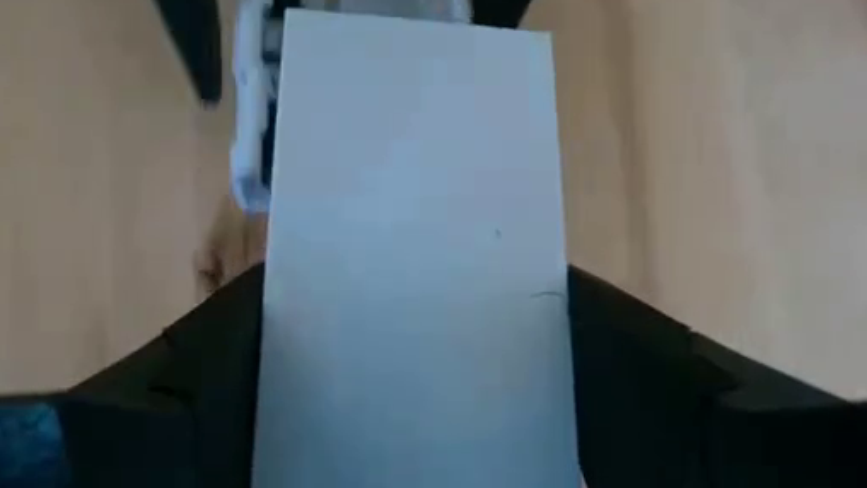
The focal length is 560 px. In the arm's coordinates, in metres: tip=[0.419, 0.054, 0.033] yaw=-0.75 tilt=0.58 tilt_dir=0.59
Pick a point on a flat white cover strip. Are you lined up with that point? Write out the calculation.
Flat white cover strip: at (407, 251)
Going straight down, the gripper lands at: (415, 298)
Error right in the image ~ -0.007 m
Error up in the image ~ 0.006 m
Image right, in the arm's axes = (cos(yaw), sin(yaw)) = (cos(-0.75), sin(-0.75)) = (0.732, -0.682)
Image up, in the arm's axes = (-sin(yaw), cos(yaw)) = (0.682, 0.732)
Move = error right * image right + error up * image up = -0.007 * (0.732, -0.682) + 0.006 * (0.682, 0.732) = (-0.001, 0.009) m
New position = tip + move = (0.419, 0.054) + (-0.001, 0.009) = (0.418, 0.063) m
Distance to move = sqrt((-0.001)**2 + 0.009**2) = 0.009 m
Lined up (within 0.02 m)? 0.009 < 0.02, so yes
